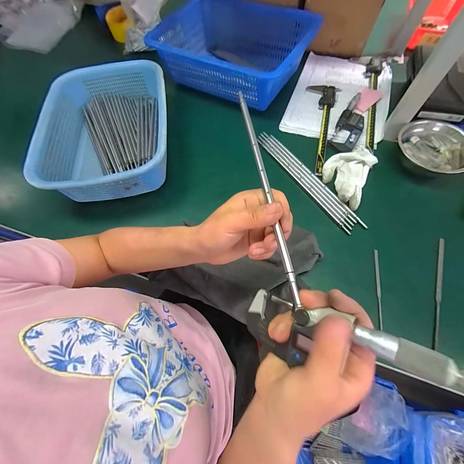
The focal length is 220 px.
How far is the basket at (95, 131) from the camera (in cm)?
46.1
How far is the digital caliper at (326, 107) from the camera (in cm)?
49.2
